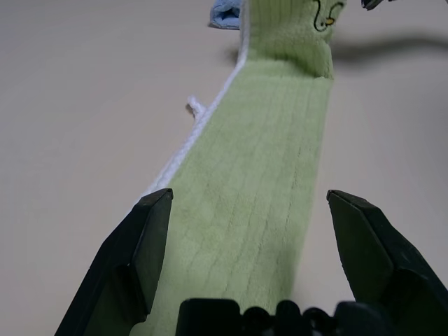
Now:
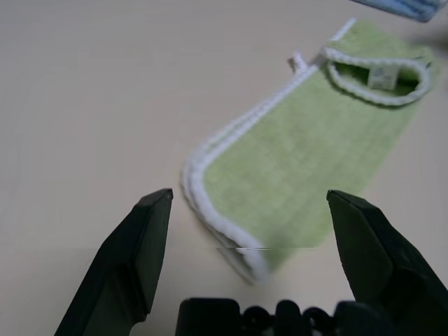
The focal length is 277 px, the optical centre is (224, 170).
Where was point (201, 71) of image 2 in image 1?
[92, 145]
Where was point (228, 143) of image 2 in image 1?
hidden
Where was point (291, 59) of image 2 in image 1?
[188, 105]
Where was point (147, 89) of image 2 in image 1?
[28, 190]
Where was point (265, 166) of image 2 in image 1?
[191, 242]
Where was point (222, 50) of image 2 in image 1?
[113, 113]
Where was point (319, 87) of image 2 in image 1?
[226, 125]
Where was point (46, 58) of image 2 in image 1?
out of view
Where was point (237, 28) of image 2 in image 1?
[125, 85]
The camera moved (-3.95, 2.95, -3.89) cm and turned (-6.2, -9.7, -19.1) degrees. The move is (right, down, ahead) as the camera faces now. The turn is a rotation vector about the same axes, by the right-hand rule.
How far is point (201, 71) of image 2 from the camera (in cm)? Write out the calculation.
Match in image 1: (92, 145)
Lens distortion: small
With the camera's turn undone = (92, 145) rotated by (6.2, 9.7, 19.1) degrees = (162, 84)
Parallax in x = 162 − 201 = -39 px
Pixels from centre = 162 − 224 = -62 px
Depth = (focal length × move right − pixels from centre × move ahead) ÷ parallax = (277 × (-3.95) − (-62) × (-3.89)) ÷ (-39) = (-1094.15 − 241.18) ÷ (-39) = -1335.33 ÷ (-39) = 34.2 cm
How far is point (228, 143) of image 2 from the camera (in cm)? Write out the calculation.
Match in image 1: hidden, so can't triangulate
Depth ≈ 26.6 cm
